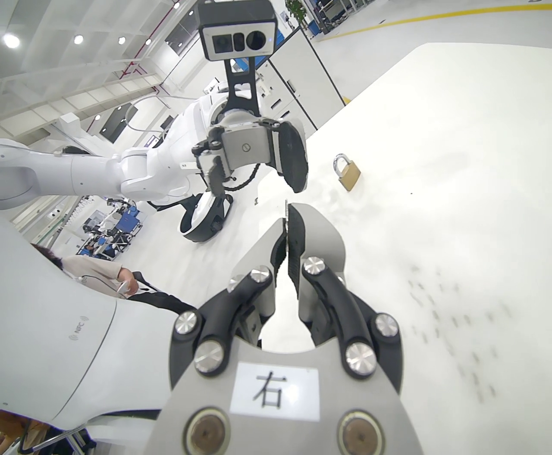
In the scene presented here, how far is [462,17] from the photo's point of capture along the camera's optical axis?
5.850ft

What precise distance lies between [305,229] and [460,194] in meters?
0.240

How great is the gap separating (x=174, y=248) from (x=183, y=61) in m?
4.973

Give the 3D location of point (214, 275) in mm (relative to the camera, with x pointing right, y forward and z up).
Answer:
(-609, 2089, -554)

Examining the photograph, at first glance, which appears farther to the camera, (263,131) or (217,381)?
(263,131)

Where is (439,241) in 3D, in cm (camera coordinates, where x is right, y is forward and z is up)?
(17.6, 21.8, -2.2)

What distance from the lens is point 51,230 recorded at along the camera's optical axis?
4.448 metres

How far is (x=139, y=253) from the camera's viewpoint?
4.240 m

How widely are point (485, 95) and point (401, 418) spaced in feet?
1.405

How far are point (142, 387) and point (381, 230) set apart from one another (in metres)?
0.443

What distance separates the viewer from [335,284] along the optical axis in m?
0.078

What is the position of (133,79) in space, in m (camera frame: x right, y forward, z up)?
(-3.802, 5.291, 3.783)

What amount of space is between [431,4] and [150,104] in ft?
20.069

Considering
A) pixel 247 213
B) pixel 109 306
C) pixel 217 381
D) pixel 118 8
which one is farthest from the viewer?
pixel 118 8

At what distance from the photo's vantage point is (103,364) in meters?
0.299

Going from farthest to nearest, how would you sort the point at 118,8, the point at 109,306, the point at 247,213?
1. the point at 118,8
2. the point at 247,213
3. the point at 109,306

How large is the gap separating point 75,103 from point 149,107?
1.597 meters

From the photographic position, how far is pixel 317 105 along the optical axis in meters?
1.968

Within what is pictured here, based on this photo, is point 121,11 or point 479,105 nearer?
point 479,105

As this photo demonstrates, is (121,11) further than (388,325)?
Yes

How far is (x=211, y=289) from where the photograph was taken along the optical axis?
197.6 cm

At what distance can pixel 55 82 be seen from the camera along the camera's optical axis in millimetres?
3711

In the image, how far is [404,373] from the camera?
175 mm
